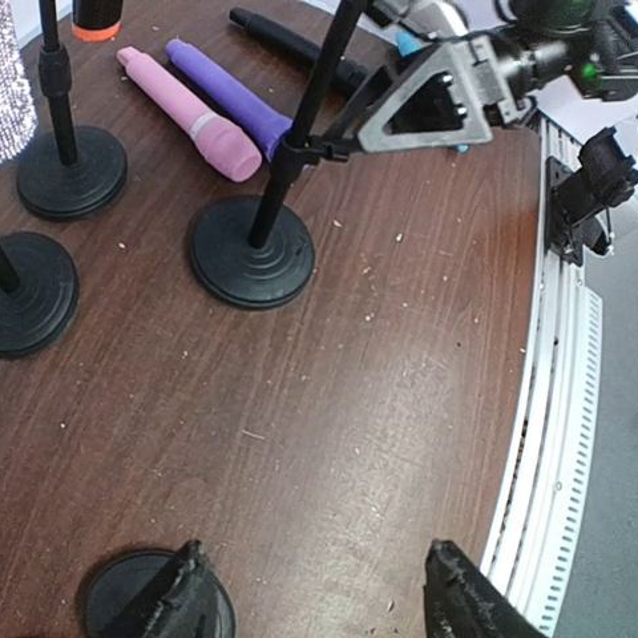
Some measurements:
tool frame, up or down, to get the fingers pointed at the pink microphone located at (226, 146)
up
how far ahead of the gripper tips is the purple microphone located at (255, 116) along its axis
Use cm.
39.9
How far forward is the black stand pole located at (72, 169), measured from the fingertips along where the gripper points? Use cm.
30.9
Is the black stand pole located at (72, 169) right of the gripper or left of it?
left
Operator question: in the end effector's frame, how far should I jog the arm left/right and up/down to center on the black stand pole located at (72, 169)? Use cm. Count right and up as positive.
-22.3, 7.8
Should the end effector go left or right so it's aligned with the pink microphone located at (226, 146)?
left
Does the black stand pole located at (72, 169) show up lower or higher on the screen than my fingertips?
higher
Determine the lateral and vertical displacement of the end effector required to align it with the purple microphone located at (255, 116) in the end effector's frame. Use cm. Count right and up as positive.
-6.5, 11.5
